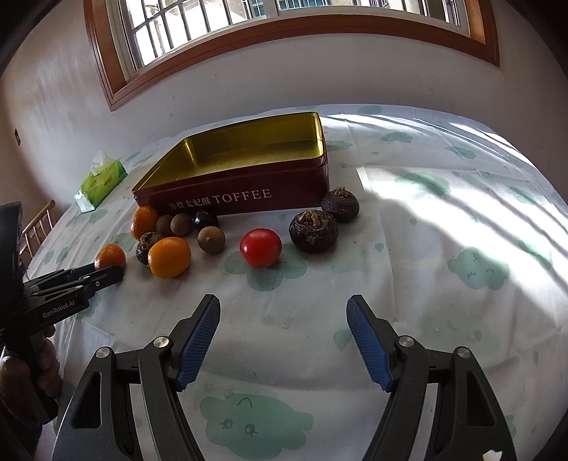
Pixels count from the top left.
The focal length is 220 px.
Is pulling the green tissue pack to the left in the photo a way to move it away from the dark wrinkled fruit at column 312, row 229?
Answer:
Yes
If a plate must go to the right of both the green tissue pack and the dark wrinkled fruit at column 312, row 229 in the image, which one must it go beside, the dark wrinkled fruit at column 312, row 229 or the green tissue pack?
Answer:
The dark wrinkled fruit
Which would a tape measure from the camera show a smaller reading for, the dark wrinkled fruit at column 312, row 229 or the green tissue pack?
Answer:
The dark wrinkled fruit
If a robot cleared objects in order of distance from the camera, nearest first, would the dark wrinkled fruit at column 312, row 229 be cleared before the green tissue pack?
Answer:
Yes
